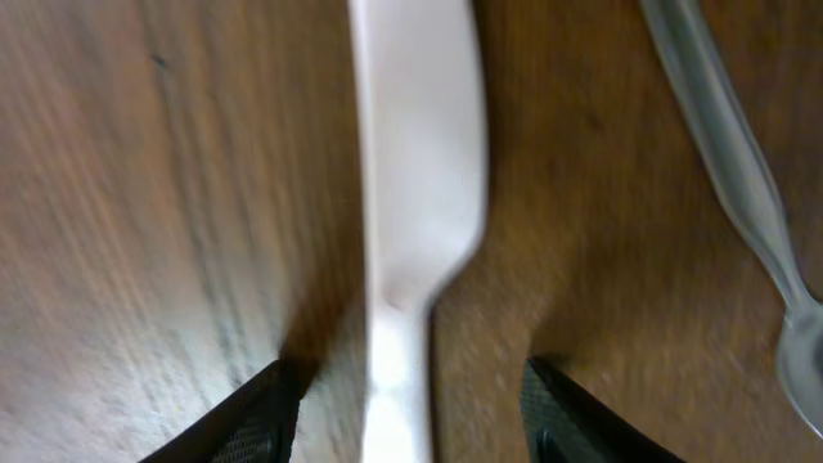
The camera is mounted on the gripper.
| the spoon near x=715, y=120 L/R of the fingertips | Right |
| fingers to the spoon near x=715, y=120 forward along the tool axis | 10 mm |
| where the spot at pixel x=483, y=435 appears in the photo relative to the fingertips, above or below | Below |
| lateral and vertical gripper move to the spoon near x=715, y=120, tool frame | 59 mm right / 57 mm up |
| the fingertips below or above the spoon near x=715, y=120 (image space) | Below |
